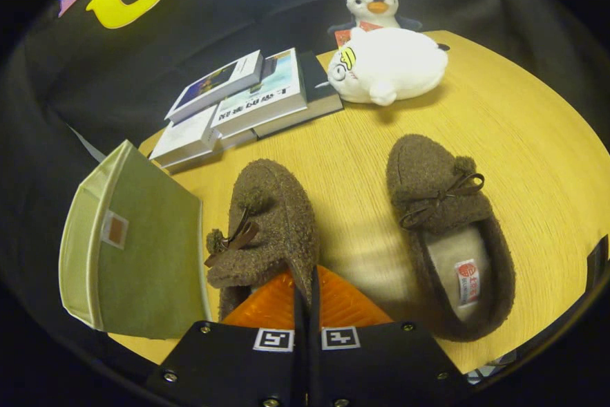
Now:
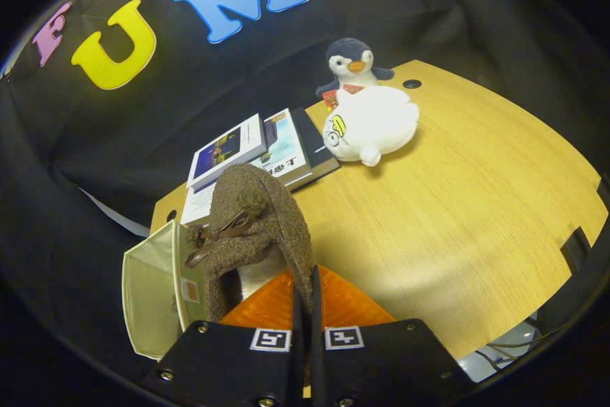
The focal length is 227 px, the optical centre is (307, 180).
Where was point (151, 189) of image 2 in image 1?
[139, 128]
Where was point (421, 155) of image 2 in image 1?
[446, 109]
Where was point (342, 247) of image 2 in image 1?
[327, 204]
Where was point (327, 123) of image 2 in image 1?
[335, 56]
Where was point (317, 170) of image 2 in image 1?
[314, 106]
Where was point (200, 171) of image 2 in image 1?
[184, 101]
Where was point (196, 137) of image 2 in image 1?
[192, 74]
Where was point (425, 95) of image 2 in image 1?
[453, 56]
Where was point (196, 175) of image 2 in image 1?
[179, 105]
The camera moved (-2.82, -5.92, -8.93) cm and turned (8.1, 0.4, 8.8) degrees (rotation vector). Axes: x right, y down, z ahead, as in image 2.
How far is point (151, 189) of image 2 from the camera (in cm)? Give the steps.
In image 1: (139, 128)
Lens distortion: too large to triangulate
Depth by eye: about 81.1 cm
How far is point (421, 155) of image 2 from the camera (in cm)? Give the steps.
In image 1: (446, 109)
Lens distortion: too large to triangulate
Depth by eye: about 39.2 cm
